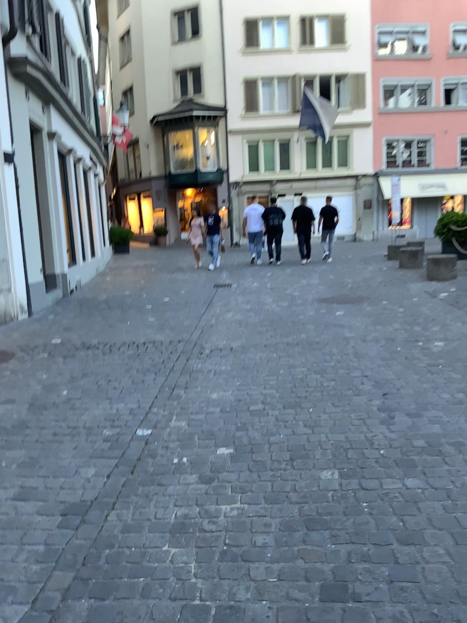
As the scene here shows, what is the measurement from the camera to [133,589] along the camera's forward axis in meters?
1.77

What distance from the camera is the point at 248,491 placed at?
2.33m

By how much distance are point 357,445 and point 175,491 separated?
3.23ft

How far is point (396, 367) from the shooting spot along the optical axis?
13.2 feet

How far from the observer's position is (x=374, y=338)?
4.86 m

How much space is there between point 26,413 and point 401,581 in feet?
8.61

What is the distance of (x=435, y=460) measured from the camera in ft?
8.22

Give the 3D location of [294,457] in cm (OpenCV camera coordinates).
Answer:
(31, 78, 263)

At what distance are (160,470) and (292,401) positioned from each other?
1130mm

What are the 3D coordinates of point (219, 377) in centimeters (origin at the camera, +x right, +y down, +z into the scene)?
(-11, 57, 407)

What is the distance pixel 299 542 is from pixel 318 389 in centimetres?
176

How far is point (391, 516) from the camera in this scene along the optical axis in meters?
2.07

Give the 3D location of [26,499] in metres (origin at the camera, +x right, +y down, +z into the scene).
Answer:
(-0.96, 0.90, 2.41)

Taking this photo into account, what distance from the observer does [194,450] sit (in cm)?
281

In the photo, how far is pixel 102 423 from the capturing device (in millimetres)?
3254

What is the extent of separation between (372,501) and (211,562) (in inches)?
29.2

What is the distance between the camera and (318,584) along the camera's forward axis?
1.72m

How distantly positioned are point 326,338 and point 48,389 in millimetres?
2531
